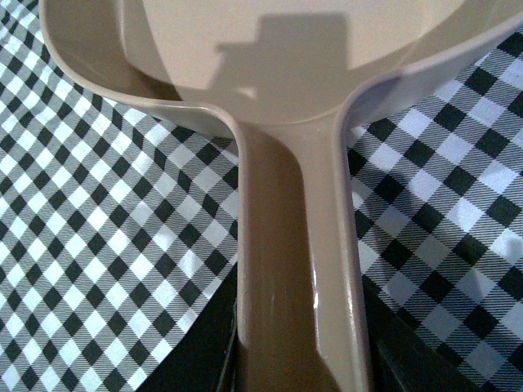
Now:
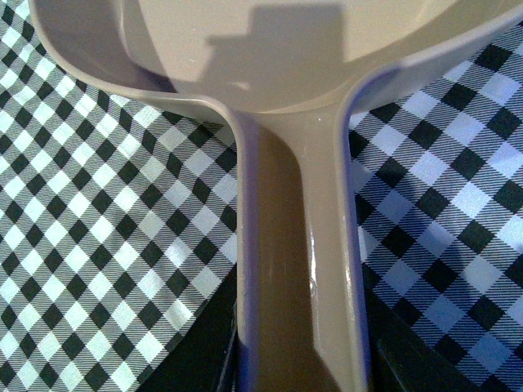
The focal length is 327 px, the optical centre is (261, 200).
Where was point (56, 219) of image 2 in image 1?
[76, 232]
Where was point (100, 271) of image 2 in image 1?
[116, 281]
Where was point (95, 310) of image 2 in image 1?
[112, 318]
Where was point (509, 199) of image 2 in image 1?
[501, 214]
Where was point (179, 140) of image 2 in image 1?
[188, 158]
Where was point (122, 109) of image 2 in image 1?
[134, 128]
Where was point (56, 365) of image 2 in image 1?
[77, 370]
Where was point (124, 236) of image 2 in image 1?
[140, 248]
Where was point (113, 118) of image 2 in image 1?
[127, 135]
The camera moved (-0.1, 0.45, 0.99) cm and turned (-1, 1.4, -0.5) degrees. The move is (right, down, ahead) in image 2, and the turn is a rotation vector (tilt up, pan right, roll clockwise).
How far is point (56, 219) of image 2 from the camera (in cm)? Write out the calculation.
In image 1: (76, 232)
Lens distortion: small
Without the rotation = (76, 232) rotated by (1, -1.4, 0.5) degrees = (65, 225)
Disparity in x = 65 - 56 = 9 px, too small to triangulate
Depth by eye ≈ 17.9 cm
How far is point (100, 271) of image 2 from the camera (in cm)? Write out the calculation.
In image 1: (116, 281)
Lens distortion: small
Without the rotation = (116, 281) rotated by (1, -1.4, 0.5) degrees = (106, 275)
Disparity in x = 106 - 100 = 6 px, too small to triangulate
Depth by eye ≈ 16.7 cm
